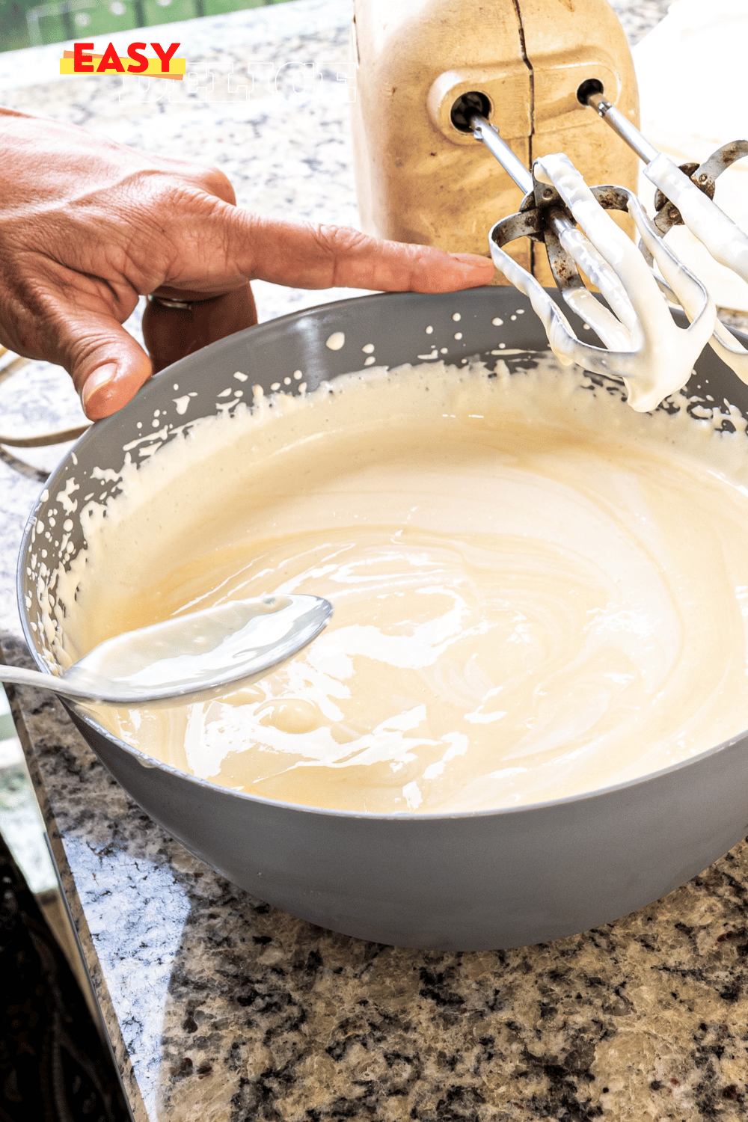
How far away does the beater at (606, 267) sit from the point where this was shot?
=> Estimated at 62.1 cm.
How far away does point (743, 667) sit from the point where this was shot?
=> Estimated at 64.7 cm.
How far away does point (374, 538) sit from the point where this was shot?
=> Estimated at 73.3 cm.
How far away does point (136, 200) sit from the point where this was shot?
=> Estimated at 76.6 cm.
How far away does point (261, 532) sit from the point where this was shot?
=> Estimated at 74.6 cm.
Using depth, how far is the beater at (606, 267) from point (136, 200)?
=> 26.2 cm or so.
